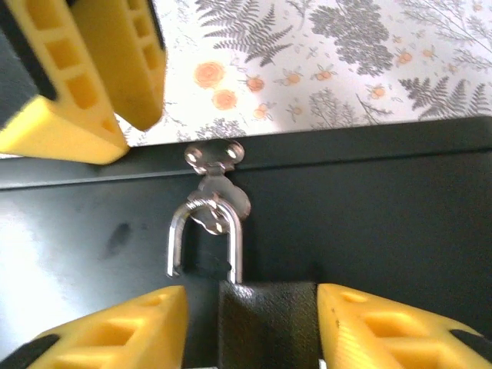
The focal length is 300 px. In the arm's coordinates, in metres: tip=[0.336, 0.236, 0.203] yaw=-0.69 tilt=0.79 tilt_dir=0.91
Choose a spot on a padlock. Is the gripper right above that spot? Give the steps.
Padlock: at (267, 321)
Where the gripper would land: (252, 298)
Error right in the image ≈ 0.004 m
Error up in the image ≈ -0.007 m
Image right, in the arm's axes = (cos(yaw), sin(yaw)) = (cos(-0.69), sin(-0.69)) = (0.771, -0.637)
Image up, in the arm's axes = (-sin(yaw), cos(yaw)) = (0.637, 0.771)
Move = error right × image right + error up × image up = 0.004 × (0.771, -0.637) + (-0.007) × (0.637, 0.771) = (-0.001, -0.008) m
Goal = tip + move = (0.336, 0.236) + (-0.001, -0.008) = (0.335, 0.228) m
Length of the move = √((-0.001)² + (-0.008)²) = 0.008 m
Lined up (within 0.02 m)? 0.008 < 0.02, so yes
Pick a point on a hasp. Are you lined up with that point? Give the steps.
Hasp: at (216, 162)
Where the gripper would land: (252, 298)
Error right in the image ≈ -0.013 m
Error up in the image ≈ 0.050 m
Image right, in the arm's axes = (cos(yaw), sin(yaw)) = (cos(-0.69), sin(-0.69)) = (0.771, -0.637)
Image up, in the arm's axes = (-sin(yaw), cos(yaw)) = (0.637, 0.771)
Move = error right × image right + error up × image up = -0.013 × (0.771, -0.637) + 0.050 × (0.637, 0.771) = (0.022, 0.047) m
Goal = tip + move = (0.336, 0.236) + (0.022, 0.047) = (0.358, 0.283) m
Length of the move = √(0.022² + 0.047²) = 0.052 m
Lined up (within 0.02 m)? 0.052 ≥ 0.02, so no
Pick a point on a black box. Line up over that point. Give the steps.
Black box: at (369, 207)
Where the gripper would land: (252, 298)
Error right in the image ≈ 0.043 m
Error up in the image ≈ 0.031 m
Image right, in the arm's axes = (cos(yaw), sin(yaw)) = (cos(-0.69), sin(-0.69)) = (0.771, -0.637)
Image up, in the arm's axes = (-sin(yaw), cos(yaw)) = (0.637, 0.771)
Move = error right × image right + error up × image up = 0.043 × (0.771, -0.637) + 0.031 × (0.637, 0.771) = (0.053, -0.003) m
Goal = tip + move = (0.336, 0.236) + (0.053, -0.003) = (0.389, 0.233) m
Length of the move = √(0.053² + (-0.003)²) = 0.053 m
Lined up to begin with (within 0.02 m)? 0.053 ≥ 0.02, so no
